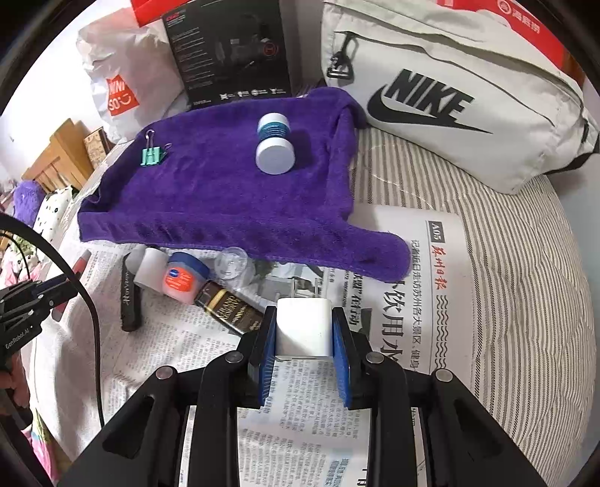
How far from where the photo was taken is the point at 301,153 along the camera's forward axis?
9.15 inches

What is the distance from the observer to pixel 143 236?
18.3 cm

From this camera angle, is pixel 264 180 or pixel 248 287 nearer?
pixel 248 287

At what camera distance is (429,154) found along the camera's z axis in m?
0.23

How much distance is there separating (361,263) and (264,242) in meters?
0.07

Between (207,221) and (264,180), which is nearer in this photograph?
(207,221)

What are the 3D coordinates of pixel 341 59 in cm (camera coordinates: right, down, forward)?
(4.3, -23.1, 19.7)

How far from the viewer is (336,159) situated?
18.3 cm

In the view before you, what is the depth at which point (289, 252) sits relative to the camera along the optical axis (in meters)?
0.16

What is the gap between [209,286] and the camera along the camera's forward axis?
160 mm

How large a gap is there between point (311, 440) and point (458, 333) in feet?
0.40

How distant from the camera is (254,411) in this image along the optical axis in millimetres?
119

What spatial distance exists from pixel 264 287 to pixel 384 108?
23.4cm

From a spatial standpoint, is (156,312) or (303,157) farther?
(303,157)

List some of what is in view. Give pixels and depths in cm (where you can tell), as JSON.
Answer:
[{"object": "white plug adapter", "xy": [303, 326], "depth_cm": 10.0}, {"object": "clear cap", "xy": [232, 263]}, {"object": "dark brown tube", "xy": [232, 312], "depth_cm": 14.8}, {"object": "Vaseline jar", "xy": [183, 277], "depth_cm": 15.4}]

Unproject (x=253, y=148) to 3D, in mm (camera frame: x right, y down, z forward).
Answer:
(-61, -125, 246)

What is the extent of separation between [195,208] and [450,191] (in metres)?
0.26

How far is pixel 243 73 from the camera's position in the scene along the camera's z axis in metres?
0.29
